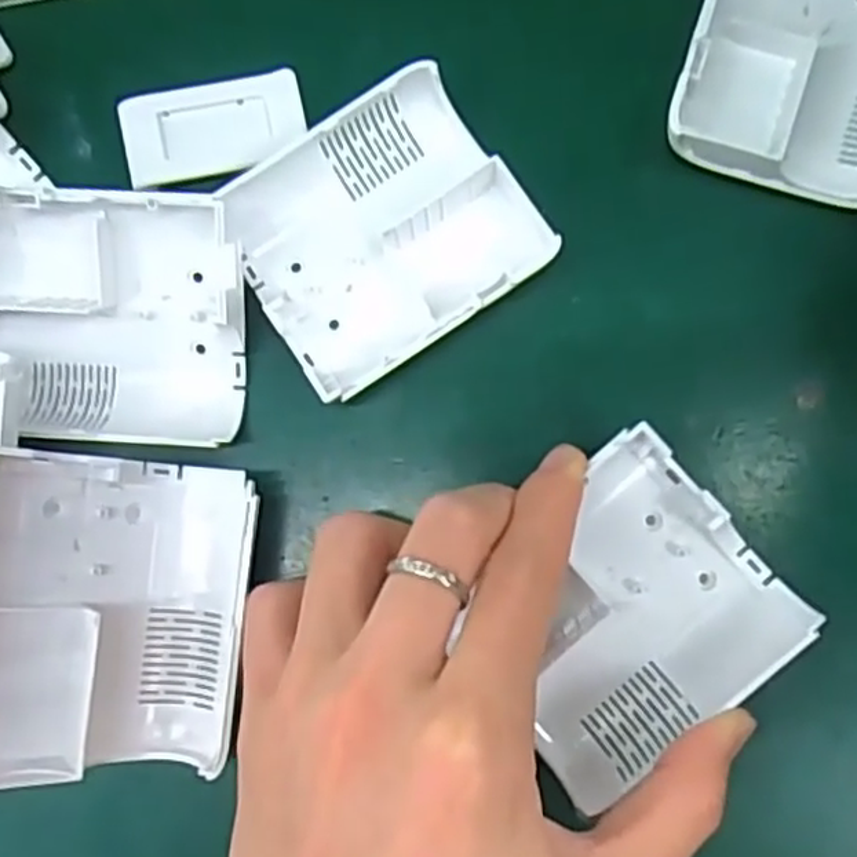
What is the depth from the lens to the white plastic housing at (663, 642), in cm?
23.1
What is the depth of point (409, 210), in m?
0.24
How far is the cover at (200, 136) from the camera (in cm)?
26.8
